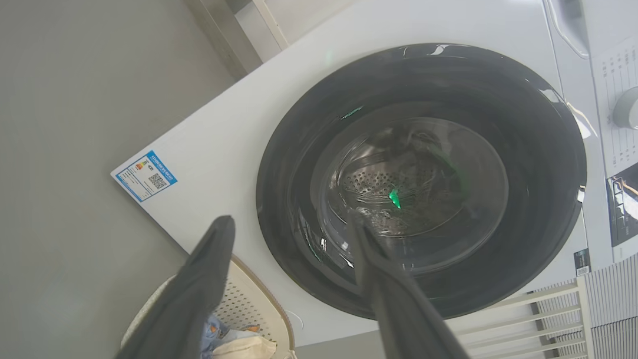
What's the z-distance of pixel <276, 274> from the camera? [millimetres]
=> 603
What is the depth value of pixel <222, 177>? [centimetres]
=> 49.5
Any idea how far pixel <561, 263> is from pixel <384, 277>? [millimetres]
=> 636
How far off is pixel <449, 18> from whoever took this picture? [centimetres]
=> 36.4
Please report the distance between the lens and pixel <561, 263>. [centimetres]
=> 53.7
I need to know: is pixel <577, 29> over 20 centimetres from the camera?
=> yes
